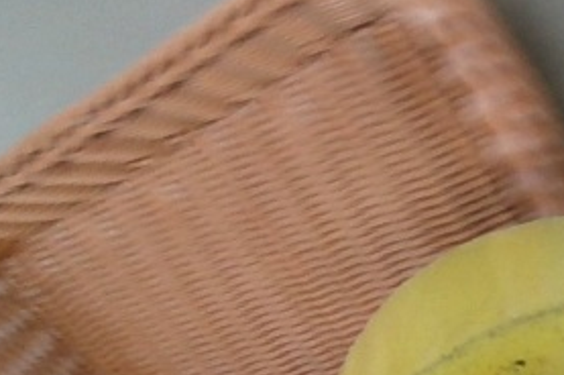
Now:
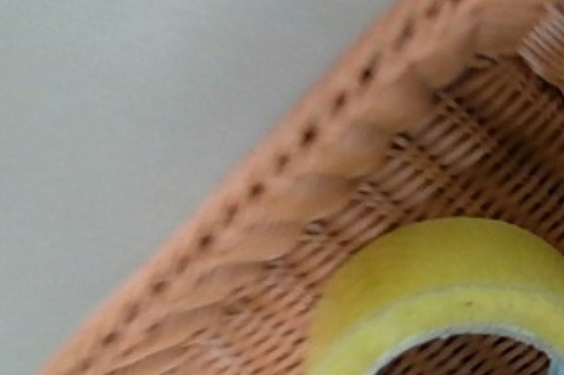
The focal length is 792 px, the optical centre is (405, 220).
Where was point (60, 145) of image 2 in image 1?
out of view
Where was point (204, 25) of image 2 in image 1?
out of view
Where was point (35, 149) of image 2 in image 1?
out of view
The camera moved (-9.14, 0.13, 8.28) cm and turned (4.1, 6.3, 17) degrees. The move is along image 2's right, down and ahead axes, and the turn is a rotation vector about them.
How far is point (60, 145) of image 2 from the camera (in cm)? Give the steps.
Match in image 1: out of view, so can't triangulate
Depth by eye ≈ 26.6 cm
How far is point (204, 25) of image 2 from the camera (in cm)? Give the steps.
Match in image 1: out of view, so can't triangulate
Depth by eye ≈ 25.4 cm
